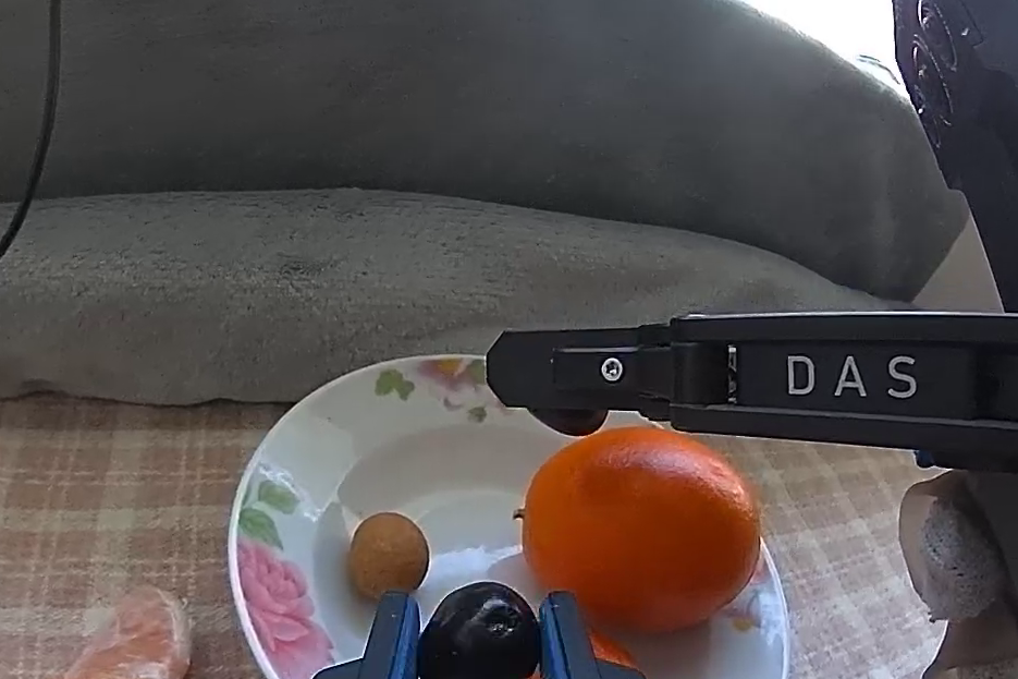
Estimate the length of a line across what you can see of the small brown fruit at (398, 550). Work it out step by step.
Real size ≈ 2.5 cm
Edges: (347, 566), (427, 542)
Apparent size = √((427 − 347)² + (566 − 542)²) = 84 px
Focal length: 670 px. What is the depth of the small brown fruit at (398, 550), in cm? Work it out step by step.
Depth = focal length × real size ÷ apparent size = 670 × 2.5 ÷ 84 = 19.9 cm
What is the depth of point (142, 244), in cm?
20.0
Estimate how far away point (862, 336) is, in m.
0.080
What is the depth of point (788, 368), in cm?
9.0
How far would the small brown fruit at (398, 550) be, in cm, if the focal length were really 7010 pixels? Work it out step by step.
Depth = focal length × real size ÷ apparent size = 7010 × 2.5 ÷ 84 = 208.6 cm
